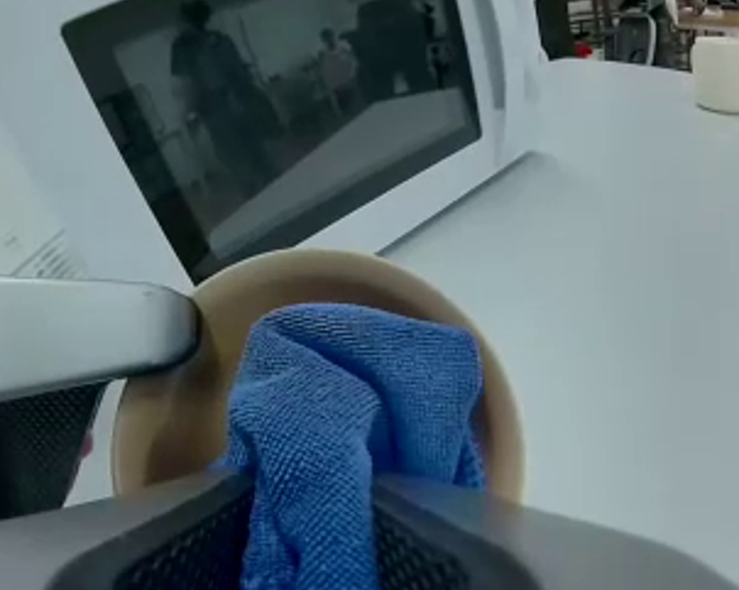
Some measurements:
the spot at (546, 231) depth: 26.4 cm
the spot at (341, 534) depth (from camera): 8.2 cm
z offset the spot at (250, 177) from the spot at (331, 348): 9.6 cm
the spot at (532, 331) rearward offset from the spot at (135, 290): 10.8 cm
real distance the spot at (331, 348) to the spot at (532, 331): 13.7 cm
depth to the spot at (632, 295): 19.7 cm
3D distance between the spot at (546, 231) and the spot at (341, 534): 24.9 cm
